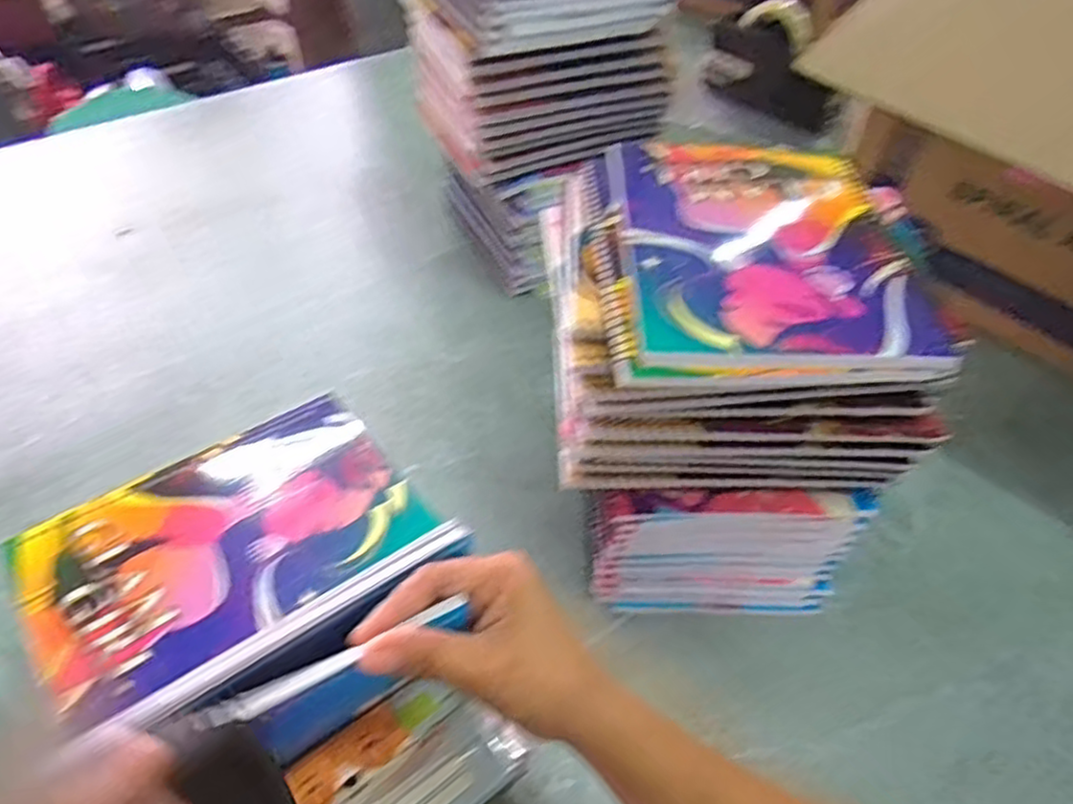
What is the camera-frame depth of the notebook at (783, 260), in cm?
38.5
